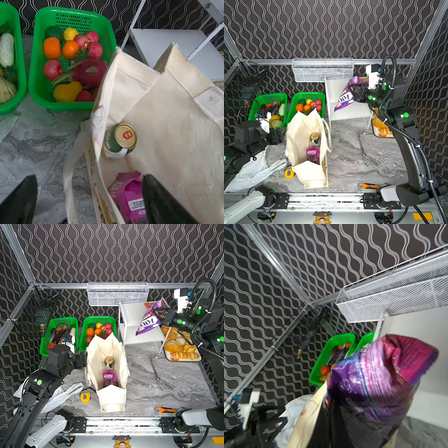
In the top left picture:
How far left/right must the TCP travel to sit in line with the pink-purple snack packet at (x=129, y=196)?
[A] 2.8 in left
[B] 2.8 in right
B
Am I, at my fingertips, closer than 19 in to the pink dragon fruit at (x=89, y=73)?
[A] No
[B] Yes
B
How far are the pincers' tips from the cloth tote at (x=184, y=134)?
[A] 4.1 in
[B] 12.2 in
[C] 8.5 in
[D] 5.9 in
C
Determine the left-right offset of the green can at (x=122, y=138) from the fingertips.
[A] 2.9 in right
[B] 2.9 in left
A
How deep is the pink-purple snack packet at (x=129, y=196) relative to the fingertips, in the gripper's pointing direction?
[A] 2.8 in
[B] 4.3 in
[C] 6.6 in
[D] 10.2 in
B
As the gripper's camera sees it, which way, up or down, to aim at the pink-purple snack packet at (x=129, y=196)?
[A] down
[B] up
A
